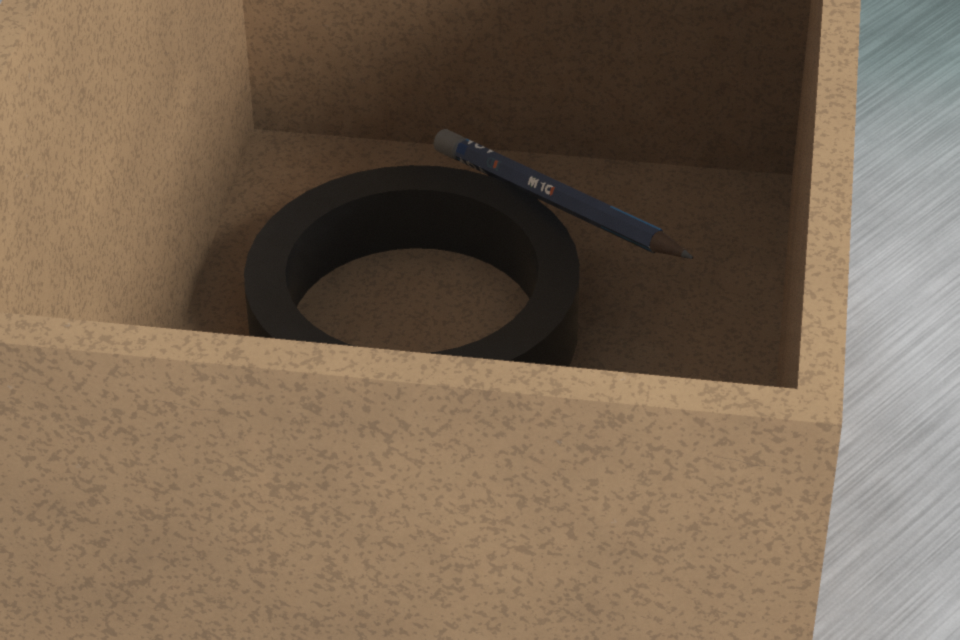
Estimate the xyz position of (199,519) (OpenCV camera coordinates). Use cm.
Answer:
(-5.8, 4.1, 47.2)

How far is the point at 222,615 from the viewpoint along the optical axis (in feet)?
1.614

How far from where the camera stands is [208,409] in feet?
1.478

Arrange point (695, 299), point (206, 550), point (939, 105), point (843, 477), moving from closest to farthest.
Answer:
point (206, 550) < point (843, 477) < point (695, 299) < point (939, 105)

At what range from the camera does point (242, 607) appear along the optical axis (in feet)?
1.605

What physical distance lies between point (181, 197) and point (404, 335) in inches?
3.13

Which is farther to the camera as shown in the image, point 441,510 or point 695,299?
point 695,299

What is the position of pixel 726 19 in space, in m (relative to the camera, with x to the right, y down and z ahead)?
(0.078, -0.095, 0.718)

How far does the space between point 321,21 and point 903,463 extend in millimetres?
238

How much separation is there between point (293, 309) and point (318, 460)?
218 mm

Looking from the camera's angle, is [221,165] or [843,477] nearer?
[843,477]

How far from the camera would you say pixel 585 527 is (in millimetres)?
457

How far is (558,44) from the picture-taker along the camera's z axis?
0.734 m

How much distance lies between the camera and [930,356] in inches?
27.26

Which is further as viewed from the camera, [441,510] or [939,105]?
[939,105]

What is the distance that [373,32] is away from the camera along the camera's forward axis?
2.434 ft

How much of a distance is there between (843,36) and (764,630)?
142mm

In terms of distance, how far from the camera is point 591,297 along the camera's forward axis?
0.709 meters

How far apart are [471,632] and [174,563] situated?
0.065 meters

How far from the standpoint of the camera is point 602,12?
72.4 centimetres

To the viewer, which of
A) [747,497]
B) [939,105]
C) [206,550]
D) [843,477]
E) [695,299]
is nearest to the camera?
[747,497]

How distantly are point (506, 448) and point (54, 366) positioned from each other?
0.091 meters

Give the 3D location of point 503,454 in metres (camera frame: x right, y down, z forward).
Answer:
(0.005, 0.026, 0.446)
